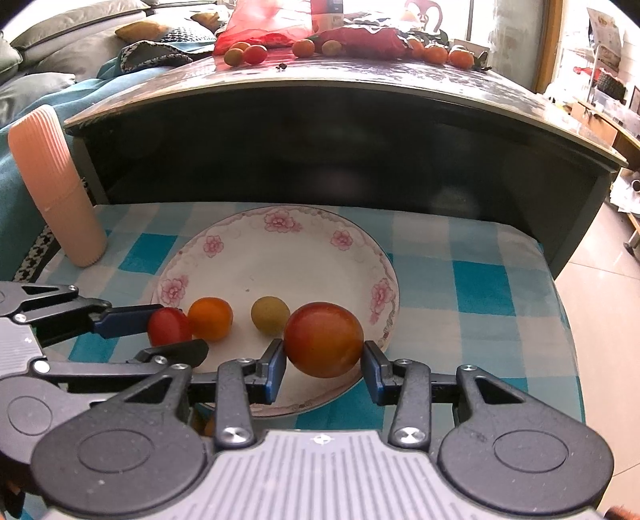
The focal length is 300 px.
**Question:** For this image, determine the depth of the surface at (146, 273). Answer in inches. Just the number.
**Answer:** 10.4

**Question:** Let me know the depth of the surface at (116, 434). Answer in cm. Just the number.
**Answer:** 4.7

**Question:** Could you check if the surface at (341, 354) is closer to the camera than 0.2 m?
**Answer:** Yes.

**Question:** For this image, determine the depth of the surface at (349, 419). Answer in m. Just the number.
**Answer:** 0.178

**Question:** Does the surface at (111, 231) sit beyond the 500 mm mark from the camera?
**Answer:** No.

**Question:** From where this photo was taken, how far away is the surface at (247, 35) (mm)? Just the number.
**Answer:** 486

